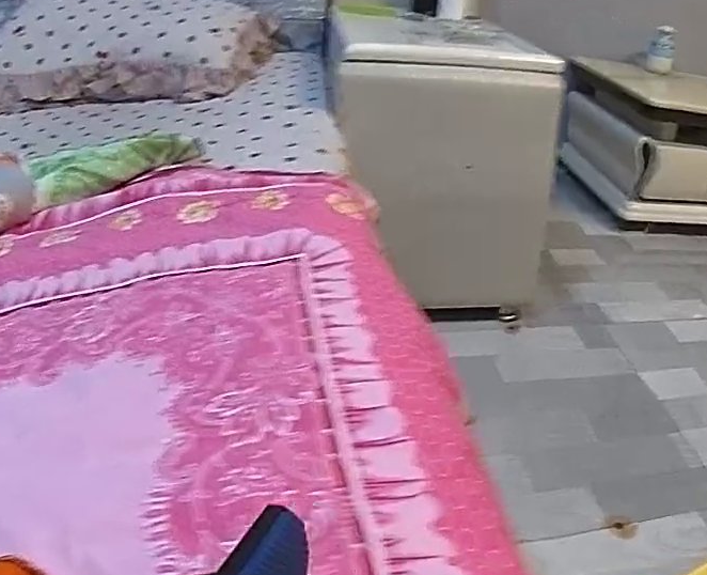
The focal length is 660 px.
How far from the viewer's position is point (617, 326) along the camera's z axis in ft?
4.837

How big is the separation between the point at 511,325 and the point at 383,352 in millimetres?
1030

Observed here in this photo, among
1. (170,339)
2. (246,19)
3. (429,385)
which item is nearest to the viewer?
(429,385)

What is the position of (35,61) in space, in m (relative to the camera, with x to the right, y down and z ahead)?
(-0.846, -0.557, 1.465)

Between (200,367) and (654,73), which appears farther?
(654,73)

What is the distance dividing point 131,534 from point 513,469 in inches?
33.26

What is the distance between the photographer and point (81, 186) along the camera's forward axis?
0.835 metres

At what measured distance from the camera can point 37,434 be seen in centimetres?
43.0

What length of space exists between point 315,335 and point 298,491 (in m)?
0.158

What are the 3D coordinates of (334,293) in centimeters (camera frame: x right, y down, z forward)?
(-1.6, 0.5, 56.7)

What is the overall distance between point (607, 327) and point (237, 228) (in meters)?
1.079

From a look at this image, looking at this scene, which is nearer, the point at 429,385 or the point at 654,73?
the point at 429,385

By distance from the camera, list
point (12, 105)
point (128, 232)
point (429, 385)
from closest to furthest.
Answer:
1. point (429, 385)
2. point (128, 232)
3. point (12, 105)

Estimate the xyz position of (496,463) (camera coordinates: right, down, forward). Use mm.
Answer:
(238, 303, 1084)

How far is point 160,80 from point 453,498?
1.369 metres

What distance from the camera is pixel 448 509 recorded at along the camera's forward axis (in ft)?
1.214

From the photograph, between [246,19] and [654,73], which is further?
[654,73]

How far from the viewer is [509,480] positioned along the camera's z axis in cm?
104.9

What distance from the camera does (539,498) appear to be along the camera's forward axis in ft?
3.308

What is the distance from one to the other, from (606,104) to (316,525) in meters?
2.153

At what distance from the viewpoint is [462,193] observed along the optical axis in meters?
1.315

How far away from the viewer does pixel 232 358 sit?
0.487m

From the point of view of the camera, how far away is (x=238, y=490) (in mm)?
376
